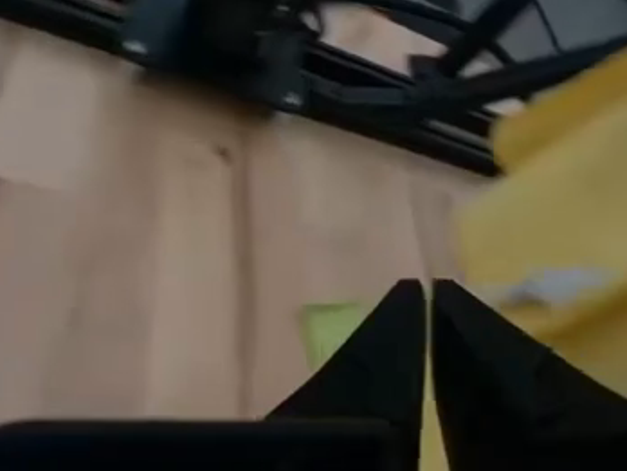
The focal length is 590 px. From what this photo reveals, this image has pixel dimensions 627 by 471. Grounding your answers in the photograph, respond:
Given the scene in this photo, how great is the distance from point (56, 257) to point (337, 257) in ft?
0.544

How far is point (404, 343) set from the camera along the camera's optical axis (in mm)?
78

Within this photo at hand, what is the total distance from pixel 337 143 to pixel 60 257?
22.3 cm

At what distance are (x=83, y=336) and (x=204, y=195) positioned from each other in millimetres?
113

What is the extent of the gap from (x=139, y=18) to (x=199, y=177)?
11.1 cm

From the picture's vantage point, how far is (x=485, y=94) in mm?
447

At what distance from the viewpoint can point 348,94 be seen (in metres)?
0.450

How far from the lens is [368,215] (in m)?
0.425

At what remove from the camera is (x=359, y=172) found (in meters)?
0.447

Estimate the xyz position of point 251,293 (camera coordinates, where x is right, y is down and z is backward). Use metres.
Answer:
(-0.034, 0.033, -0.343)

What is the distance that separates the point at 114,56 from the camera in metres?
0.392

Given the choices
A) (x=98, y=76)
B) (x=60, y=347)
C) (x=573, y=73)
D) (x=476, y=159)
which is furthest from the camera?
(x=476, y=159)

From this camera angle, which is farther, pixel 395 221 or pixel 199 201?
pixel 395 221

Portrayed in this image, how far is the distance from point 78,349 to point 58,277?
38 millimetres

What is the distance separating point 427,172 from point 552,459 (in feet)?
1.472

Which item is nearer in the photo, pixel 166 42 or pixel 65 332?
pixel 65 332

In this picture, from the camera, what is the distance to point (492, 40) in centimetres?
52.0

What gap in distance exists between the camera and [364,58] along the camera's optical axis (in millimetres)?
540

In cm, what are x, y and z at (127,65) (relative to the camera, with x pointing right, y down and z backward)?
(-12.0, -11.1, -39.2)

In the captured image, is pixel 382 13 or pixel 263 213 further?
pixel 382 13

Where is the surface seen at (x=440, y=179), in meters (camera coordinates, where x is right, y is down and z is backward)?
(0.110, -0.048, -0.493)

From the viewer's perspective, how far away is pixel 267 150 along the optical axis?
412mm

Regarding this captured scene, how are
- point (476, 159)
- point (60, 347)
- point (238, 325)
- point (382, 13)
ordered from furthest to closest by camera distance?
point (382, 13) → point (476, 159) → point (238, 325) → point (60, 347)
